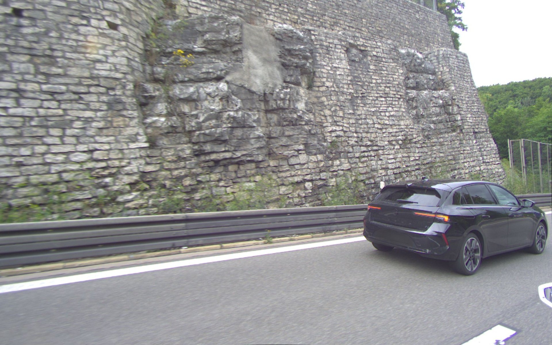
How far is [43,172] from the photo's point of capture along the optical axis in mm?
5466

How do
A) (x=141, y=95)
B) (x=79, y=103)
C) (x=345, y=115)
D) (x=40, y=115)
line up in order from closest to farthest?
(x=40, y=115), (x=79, y=103), (x=141, y=95), (x=345, y=115)

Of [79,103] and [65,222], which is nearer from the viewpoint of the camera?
[65,222]

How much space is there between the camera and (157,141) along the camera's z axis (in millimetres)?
6682

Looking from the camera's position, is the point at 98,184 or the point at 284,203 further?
the point at 284,203

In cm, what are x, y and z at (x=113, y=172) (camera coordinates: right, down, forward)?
(-345, -4, 595)

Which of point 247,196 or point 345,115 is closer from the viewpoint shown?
point 247,196

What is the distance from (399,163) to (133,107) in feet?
31.1

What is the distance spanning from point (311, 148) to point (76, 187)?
620 cm

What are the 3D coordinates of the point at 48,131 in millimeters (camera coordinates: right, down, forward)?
(-4542, -818, 5603)

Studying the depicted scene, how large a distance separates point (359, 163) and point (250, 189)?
462 cm

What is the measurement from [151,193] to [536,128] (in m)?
93.2

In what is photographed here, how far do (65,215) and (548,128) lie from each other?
9716 centimetres

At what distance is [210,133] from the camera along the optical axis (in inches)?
278

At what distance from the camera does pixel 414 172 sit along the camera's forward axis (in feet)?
38.2

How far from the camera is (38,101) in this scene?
5628mm

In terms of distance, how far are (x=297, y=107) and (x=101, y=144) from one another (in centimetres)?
542

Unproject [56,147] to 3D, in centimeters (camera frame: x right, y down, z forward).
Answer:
(-437, -52, 557)

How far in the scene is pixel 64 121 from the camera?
5739 mm

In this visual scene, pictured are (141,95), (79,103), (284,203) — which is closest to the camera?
(79,103)

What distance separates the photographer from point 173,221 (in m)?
5.55

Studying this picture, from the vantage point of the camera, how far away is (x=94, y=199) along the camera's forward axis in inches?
226

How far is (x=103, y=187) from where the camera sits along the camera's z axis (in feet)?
19.3
